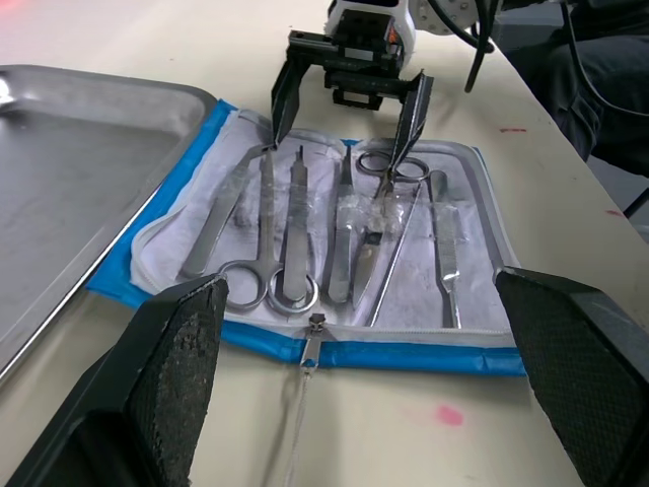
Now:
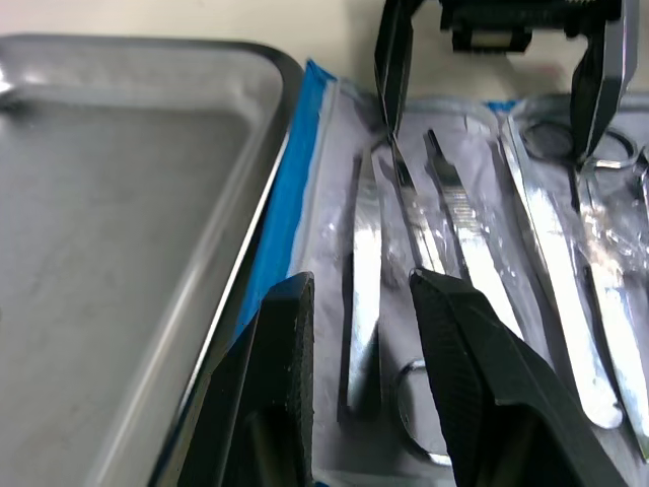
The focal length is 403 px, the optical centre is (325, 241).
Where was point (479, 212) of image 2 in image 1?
[311, 195]
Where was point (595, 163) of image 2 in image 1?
[396, 176]
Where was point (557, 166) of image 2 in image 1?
[375, 177]
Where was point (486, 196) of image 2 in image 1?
[321, 187]
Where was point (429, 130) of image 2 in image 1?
[300, 147]
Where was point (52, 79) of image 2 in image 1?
[44, 98]
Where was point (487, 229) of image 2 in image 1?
[310, 204]
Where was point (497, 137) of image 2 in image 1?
[342, 159]
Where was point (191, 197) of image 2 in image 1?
[128, 179]
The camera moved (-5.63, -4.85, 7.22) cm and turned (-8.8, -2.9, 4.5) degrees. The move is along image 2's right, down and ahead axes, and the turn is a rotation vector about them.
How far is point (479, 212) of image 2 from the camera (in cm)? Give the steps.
Same point in image 1: (311, 195)
Lens distortion: small
Without the rotation = (311, 195) rotated by (8.8, 2.9, -4.5) degrees = (325, 131)
Parallax in x = 325 - 479 = -154 px
Pixels from centre = 325 - 325 = 0 px
Depth = (focal length · move right - pixels from centre · move ahead) / parallax = (403 · (-5.63) - 0 · 7.22) / (-154) = (-2268.89 - 0) / (-154) = -2268.89 / (-154) = 14.7 cm
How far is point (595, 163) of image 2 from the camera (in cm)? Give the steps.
Same point in image 1: (396, 176)
Lens distortion: small
Without the rotation = (396, 176) rotated by (8.8, 2.9, -4.5) degrees = (412, 103)
Parallax in x = 412 - 595 = -183 px
Pixels from centre = 412 - 325 = 87 px
Depth = (focal length · move right - pixels from centre · move ahead) / parallax = (403 · (-5.63) - 87 · 7.22) / (-183) = (-2268.89 - 628.14) / (-183) = -2897.03 / (-183) = 15.8 cm
